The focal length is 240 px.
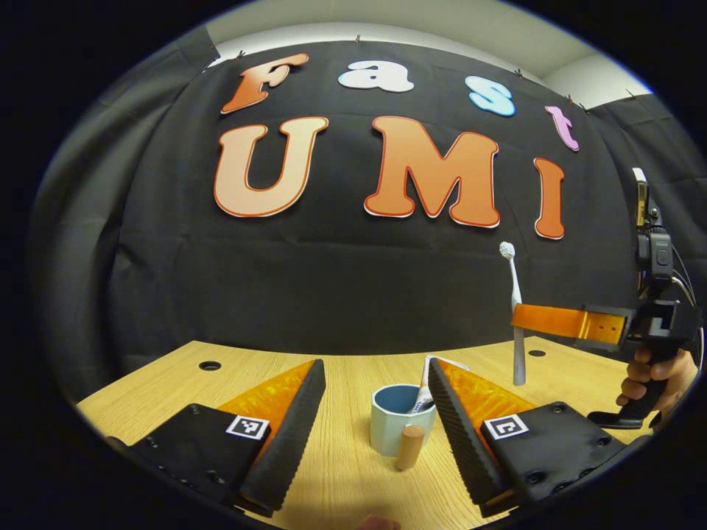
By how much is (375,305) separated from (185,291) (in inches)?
22.80

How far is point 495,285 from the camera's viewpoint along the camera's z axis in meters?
0.60

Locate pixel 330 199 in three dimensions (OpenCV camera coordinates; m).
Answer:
(-0.062, -0.189, 0.582)

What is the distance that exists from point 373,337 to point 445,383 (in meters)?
0.53

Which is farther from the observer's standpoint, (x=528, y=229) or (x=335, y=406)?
(x=528, y=229)

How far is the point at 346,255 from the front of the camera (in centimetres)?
59.4

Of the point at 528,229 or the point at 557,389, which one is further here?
the point at 528,229

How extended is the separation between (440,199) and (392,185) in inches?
5.39

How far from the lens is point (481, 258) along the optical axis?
59.6 cm

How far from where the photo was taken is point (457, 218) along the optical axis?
0.59 metres

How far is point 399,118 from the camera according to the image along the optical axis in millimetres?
568

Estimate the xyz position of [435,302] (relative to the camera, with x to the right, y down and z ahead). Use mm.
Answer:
(223, 118, 607)

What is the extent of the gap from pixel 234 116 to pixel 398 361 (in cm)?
101.4

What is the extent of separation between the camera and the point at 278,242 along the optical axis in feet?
1.93

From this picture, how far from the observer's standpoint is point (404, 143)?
573 mm

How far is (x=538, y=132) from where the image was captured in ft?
1.88

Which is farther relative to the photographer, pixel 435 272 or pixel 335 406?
pixel 435 272
